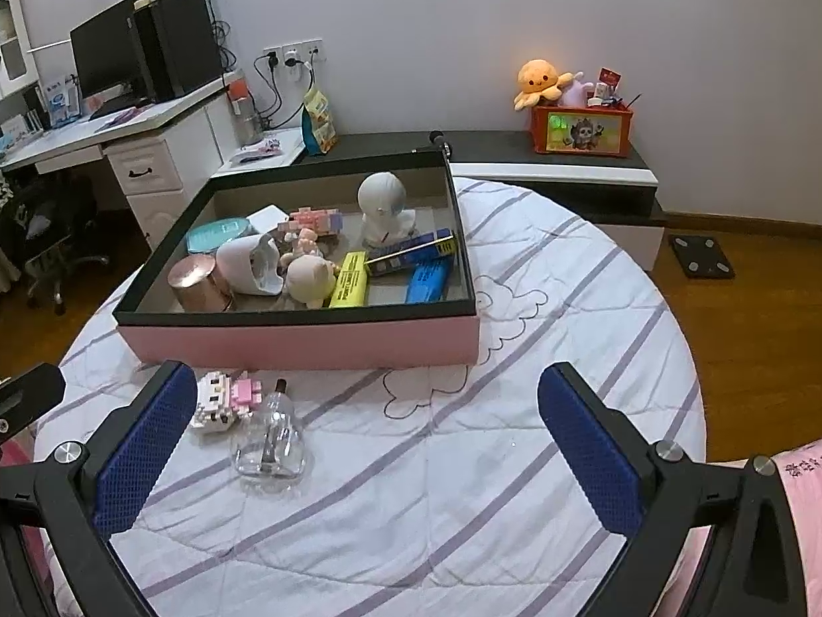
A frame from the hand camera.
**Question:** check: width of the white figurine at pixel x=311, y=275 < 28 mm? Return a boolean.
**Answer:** False

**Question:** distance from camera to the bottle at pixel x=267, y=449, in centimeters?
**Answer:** 23.6 cm from the camera.

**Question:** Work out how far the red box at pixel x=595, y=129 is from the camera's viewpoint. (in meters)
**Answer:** I'd estimate 1.091 m.

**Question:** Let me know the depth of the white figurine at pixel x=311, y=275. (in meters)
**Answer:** Around 0.317 m.

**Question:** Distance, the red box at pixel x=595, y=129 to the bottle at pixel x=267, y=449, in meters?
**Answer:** I get 1.263 m.

